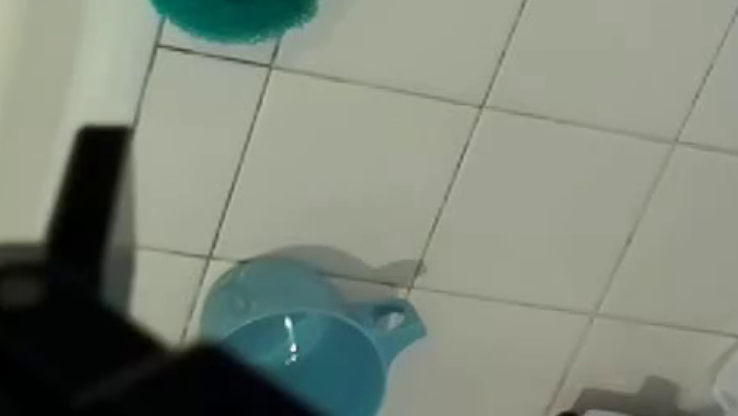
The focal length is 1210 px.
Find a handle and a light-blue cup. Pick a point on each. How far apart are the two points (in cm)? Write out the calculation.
Handle: at (395, 326), depth ≈ 57.9 cm
Light-blue cup: at (321, 342), depth ≈ 59.1 cm
Difference in the image plane ≈ 3.6 cm
Depth difference = 59.1 − 57.9 = 1.2 cm
Distance = √(difference in the image plane² + depth difference²) = √(3.6² + 1.2²) = 3.8 cm
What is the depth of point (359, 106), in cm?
59.4
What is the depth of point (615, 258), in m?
0.659
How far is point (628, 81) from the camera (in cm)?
61.6
